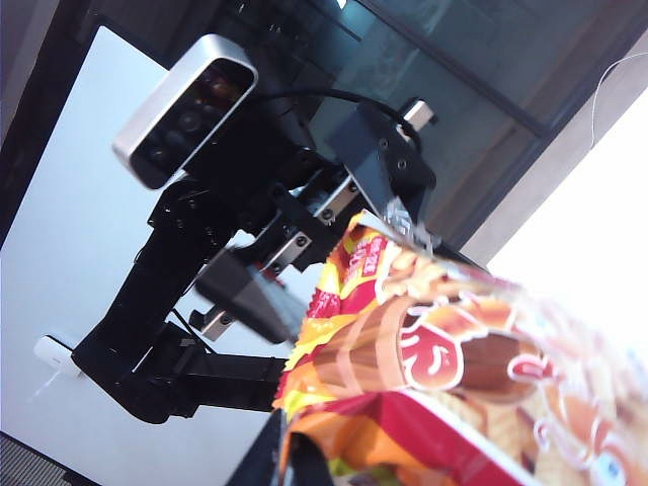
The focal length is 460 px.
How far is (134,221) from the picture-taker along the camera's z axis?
99.2 centimetres

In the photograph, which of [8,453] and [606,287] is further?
[8,453]

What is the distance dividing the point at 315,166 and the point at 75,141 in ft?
2.878

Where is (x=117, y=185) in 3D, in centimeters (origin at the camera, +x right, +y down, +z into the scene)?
(-44.4, -11.7, 97.0)

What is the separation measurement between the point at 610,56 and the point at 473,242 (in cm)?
122.9

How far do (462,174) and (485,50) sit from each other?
2.288 feet

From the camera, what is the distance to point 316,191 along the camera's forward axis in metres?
0.255

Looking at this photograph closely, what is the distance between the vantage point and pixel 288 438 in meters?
0.085

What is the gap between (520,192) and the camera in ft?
8.677

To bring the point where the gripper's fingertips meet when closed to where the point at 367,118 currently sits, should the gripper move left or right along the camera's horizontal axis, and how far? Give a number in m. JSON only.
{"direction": "right", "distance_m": 0.028}

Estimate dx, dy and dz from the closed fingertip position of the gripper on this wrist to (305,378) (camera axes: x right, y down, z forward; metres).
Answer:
(0.003, -0.006, 0.008)

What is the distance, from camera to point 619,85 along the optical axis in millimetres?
2293

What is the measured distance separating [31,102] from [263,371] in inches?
101.89

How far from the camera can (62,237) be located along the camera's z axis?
1.013 metres

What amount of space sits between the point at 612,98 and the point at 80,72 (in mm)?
2362

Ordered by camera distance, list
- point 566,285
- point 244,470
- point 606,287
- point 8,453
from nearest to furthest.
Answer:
point 244,470 → point 606,287 → point 566,285 → point 8,453

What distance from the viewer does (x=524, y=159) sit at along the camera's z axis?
2711 millimetres

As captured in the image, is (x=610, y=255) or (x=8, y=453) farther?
(x=8, y=453)

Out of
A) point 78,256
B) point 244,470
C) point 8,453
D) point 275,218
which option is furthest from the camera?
point 8,453

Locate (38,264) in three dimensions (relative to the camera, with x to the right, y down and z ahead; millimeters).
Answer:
(-652, 52, 1037)

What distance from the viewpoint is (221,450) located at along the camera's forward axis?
1.174m

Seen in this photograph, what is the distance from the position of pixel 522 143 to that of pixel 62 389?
2.551 m

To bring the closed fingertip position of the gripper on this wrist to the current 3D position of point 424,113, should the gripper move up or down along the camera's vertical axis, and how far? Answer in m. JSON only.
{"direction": "up", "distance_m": 0.105}

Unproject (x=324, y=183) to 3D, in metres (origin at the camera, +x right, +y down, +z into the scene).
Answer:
(-0.003, -0.032, 0.255)

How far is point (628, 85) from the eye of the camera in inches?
87.08

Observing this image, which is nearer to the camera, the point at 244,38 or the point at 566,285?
the point at 566,285

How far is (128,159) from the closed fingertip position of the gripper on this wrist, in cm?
15.0
